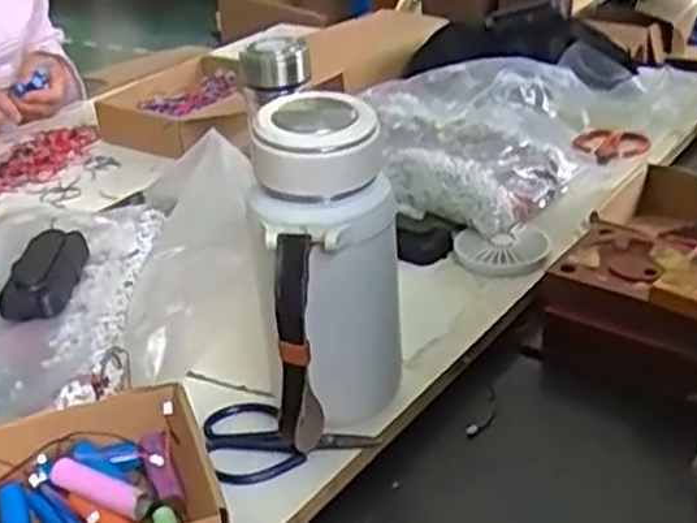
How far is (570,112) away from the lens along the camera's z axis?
3.517 feet

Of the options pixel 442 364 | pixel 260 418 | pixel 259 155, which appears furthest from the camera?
pixel 442 364

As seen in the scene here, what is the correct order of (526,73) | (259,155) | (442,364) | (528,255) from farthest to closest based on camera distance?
1. (526,73)
2. (528,255)
3. (442,364)
4. (259,155)

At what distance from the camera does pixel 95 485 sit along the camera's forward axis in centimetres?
55.5

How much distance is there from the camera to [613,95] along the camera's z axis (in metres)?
1.08

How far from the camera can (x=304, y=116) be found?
564 mm

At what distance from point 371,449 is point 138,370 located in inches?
6.73

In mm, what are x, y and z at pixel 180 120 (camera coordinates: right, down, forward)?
(-210, -176, 1095)

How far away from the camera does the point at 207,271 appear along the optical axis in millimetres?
612

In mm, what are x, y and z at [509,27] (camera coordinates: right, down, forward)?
(221, -321, 1221)

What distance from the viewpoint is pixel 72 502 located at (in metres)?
0.55

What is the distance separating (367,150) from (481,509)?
25.3 centimetres

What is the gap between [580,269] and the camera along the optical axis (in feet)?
2.45

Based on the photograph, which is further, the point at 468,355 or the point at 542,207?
the point at 542,207

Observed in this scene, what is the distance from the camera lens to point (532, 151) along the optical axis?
2.979 feet

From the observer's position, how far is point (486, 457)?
0.65 meters

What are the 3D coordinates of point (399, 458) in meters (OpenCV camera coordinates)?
(0.037, 0.144, 0.645)

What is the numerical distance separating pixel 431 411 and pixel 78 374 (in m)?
0.27

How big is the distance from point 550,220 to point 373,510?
16.32 inches

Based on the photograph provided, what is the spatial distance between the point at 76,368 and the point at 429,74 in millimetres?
675

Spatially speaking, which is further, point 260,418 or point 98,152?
point 98,152

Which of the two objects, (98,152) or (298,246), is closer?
(298,246)

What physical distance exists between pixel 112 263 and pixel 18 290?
0.10 meters
